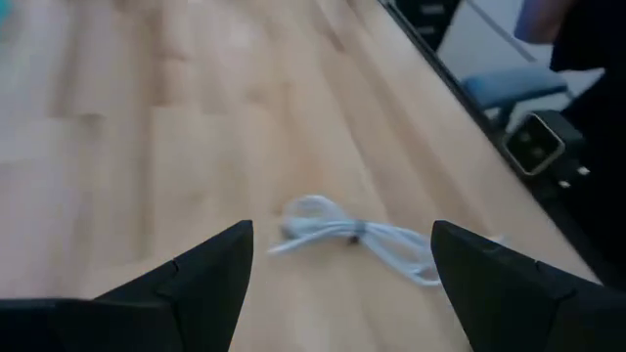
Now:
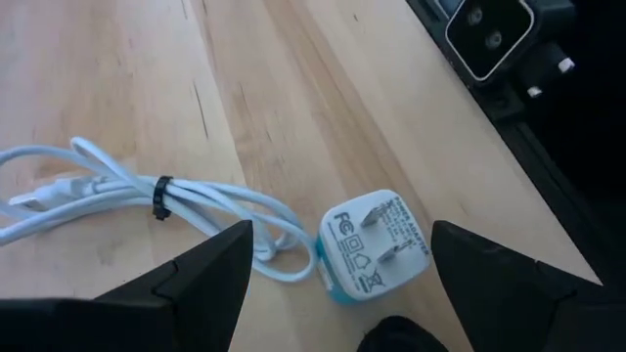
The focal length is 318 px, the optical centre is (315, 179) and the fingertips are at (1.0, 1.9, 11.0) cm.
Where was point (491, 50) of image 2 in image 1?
[536, 158]
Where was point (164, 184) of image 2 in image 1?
[362, 224]
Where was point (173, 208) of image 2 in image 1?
[367, 241]
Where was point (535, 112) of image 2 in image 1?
[566, 196]
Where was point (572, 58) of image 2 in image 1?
[586, 166]
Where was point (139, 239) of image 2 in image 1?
[338, 257]
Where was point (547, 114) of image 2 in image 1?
[574, 198]
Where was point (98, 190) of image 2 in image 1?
[327, 225]
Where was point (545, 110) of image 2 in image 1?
[572, 196]
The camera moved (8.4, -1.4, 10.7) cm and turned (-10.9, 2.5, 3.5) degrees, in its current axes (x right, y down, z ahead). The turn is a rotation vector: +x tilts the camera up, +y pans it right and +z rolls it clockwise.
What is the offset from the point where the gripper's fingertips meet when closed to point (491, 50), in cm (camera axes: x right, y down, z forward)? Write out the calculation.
Match in image 1: (536, 158)
Lens distortion: small
Corrected for the turn = (536, 158) rotated by (10.9, -2.5, -3.5) degrees = (520, 84)
Disparity in y = 84 - 50 = 34 px
Pixels from centre = 84 - 179 = -95 px
Depth = (focal length * move down - pixels from centre * move ahead) / disparity = (318 * (-1.4) - (-95) * 10.7) / 34 = (-445.2 - (-1016.5)) / 34 = 571.3 / 34 = 16.8 cm
Right of the camera ≈ 9.4 cm
Down from the camera ≈ -7.0 cm
Offset = (right, down, depth) - fingertips = (9.4, -7.0, 16.8) - (1.0, 1.9, 11.0) = (8.4, -8.9, 5.8) cm
Between the fingers? no
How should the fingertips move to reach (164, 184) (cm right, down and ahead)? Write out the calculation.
Match in image 1: (362, 224)
Lens distortion: small
Corrected for the turn = (362, 224) rotated by (10.9, -2.5, -3.5) degrees = (348, 161)
Disparity in x = 348 - 164 = 184 px
Pixels from centre = 348 - 315 = 33 px
Depth = (focal length * move right - pixels from centre * move ahead) / disparity = (318 * 8.4 - 33 * 10.7) / 184 = (2671.2 - 353.1) / 184 = 2318.1 / 184 = 12.6 cm
Right of the camera = (x - centre x) * depth / focal length = (164 - 315) * 12.6 / 318 = -6.0 cm
Down from the camera = (y - centre y) * depth / focal length = (184 - 179) * 12.6 / 318 = 0.2 cm
Offset = (right, down, depth) - fingertips = (-6.0, 0.2, 12.6) - (1.0, 1.9, 11.0) = (-7.0, -1.7, 1.6) cm
Between the fingers? no
